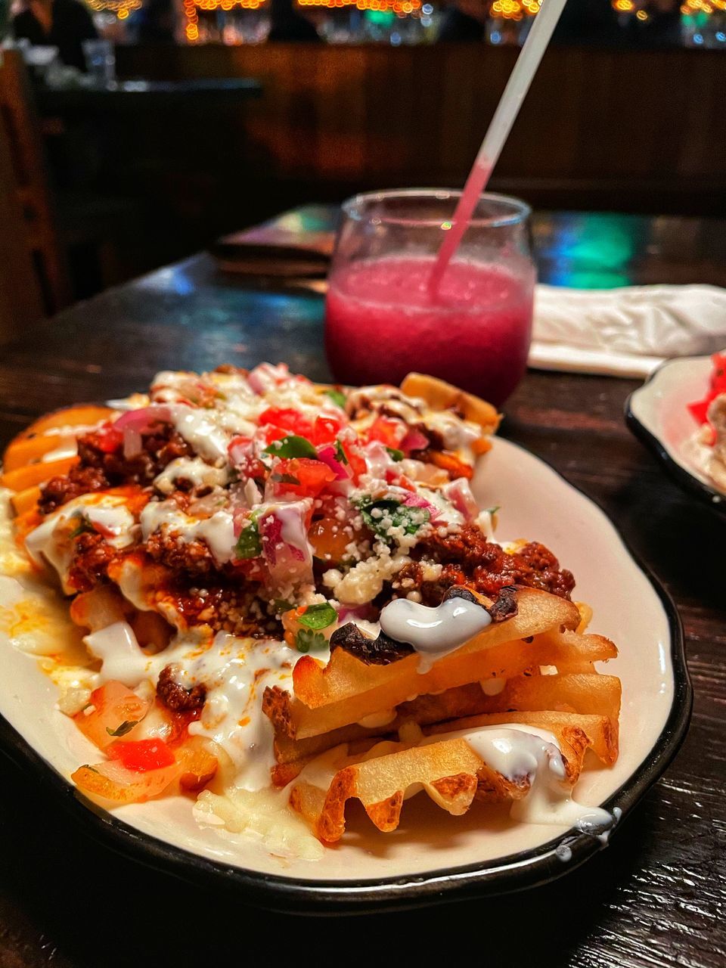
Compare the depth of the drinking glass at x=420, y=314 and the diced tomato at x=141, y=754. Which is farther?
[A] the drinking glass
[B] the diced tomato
[A] the drinking glass
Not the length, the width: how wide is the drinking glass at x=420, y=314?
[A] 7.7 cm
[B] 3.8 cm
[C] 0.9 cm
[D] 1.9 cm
[A] 7.7 cm
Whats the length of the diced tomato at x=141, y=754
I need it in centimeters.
1.5 cm
